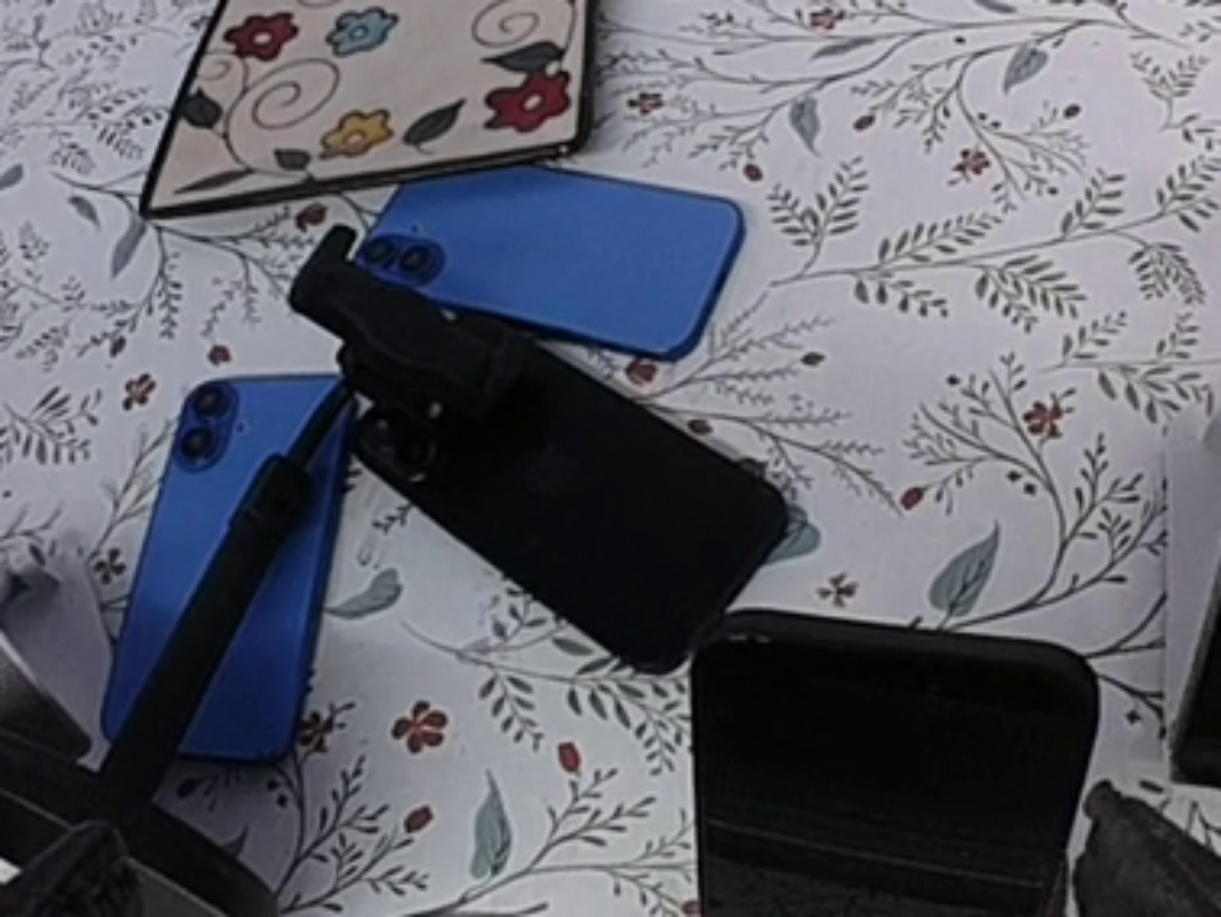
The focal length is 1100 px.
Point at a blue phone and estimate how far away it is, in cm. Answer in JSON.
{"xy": [595, 259], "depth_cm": 40.3}
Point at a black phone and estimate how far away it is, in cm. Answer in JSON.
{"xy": [625, 524], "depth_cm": 33.8}
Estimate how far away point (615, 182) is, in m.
0.425
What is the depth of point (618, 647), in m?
0.315
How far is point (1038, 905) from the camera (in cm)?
17.8
